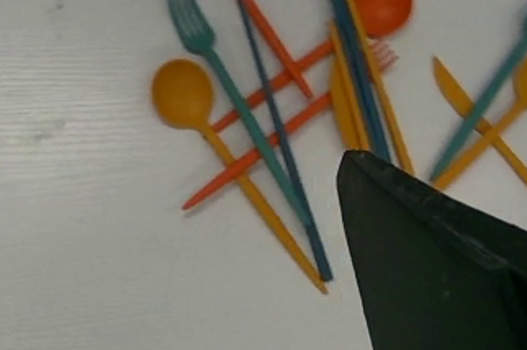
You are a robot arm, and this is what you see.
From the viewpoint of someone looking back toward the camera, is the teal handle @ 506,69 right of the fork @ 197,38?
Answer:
no
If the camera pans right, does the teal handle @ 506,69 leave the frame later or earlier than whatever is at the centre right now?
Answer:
later
